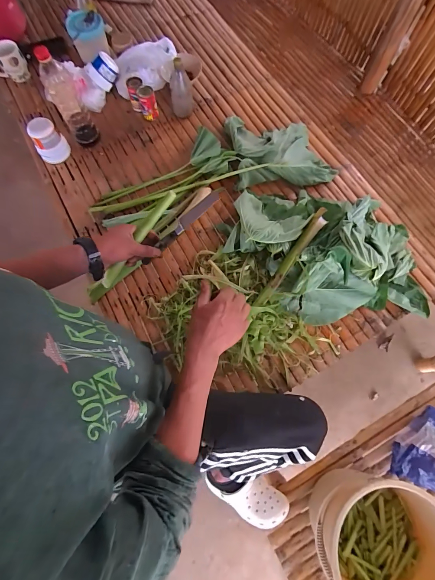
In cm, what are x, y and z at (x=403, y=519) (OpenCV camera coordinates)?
(51.2, 63.1, 80.3)

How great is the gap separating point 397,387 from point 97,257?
1516 millimetres

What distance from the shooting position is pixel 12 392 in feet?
0.72

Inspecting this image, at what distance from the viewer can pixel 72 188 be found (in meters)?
0.93

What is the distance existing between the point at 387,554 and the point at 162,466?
2.618 ft

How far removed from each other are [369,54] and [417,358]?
1.57 metres

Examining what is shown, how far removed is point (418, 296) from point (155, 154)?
884 mm

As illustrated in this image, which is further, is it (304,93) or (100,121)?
(304,93)

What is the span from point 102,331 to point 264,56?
1.90 metres

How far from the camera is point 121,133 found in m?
0.98

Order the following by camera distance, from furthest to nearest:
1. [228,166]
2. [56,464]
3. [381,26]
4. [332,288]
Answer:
[381,26] > [228,166] > [332,288] > [56,464]

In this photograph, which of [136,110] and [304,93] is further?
[304,93]

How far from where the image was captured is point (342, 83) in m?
1.52

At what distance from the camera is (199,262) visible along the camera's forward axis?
0.83 m

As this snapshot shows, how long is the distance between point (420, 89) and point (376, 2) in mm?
486

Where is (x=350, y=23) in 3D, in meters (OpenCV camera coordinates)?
(0.722, -1.442, 1.582)

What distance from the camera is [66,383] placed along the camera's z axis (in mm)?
264

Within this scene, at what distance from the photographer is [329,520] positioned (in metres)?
0.75

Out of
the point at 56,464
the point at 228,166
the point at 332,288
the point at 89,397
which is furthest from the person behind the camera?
the point at 228,166

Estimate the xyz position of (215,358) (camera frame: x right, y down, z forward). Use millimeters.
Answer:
(-2, 112, 478)

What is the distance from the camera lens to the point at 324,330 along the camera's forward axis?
2.494ft

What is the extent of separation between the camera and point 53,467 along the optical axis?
0.21 meters

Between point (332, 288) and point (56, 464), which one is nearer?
point (56, 464)
